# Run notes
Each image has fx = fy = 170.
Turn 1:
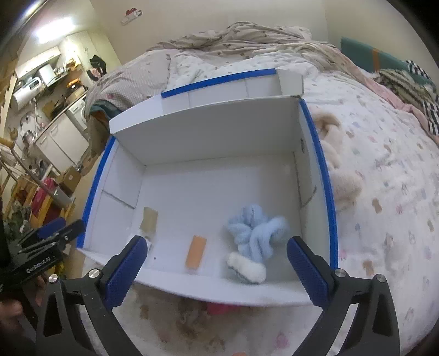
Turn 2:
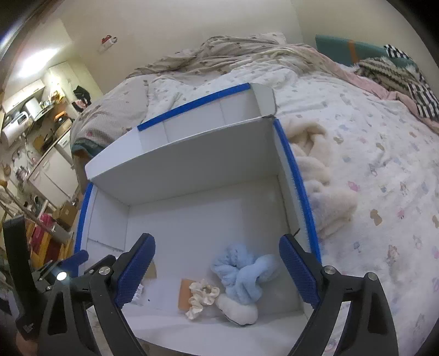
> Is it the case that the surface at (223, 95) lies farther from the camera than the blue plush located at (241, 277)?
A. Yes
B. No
A. Yes
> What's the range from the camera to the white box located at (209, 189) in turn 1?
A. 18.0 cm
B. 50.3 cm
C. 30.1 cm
C. 30.1 cm
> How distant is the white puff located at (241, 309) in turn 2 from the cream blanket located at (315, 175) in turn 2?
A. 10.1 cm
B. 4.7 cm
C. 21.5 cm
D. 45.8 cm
C. 21.5 cm
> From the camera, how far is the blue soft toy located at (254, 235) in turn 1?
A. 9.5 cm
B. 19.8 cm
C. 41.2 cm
B. 19.8 cm
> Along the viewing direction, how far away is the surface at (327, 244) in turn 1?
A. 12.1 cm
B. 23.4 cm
A. 12.1 cm
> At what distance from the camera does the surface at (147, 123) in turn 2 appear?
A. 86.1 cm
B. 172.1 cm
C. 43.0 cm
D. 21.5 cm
C. 43.0 cm
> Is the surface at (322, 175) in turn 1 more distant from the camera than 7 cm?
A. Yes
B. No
A. Yes
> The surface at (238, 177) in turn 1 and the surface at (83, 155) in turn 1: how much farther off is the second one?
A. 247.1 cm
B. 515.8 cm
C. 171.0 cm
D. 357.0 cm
C. 171.0 cm
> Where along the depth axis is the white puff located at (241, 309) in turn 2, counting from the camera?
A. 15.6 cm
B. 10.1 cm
A. 15.6 cm
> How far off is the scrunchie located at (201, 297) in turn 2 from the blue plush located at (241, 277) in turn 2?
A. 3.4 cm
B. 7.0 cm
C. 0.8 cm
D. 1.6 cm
B. 7.0 cm
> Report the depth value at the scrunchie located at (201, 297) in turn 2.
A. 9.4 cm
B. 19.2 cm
B. 19.2 cm
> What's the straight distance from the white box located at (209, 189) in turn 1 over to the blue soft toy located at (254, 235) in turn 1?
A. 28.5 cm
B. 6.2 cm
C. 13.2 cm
C. 13.2 cm
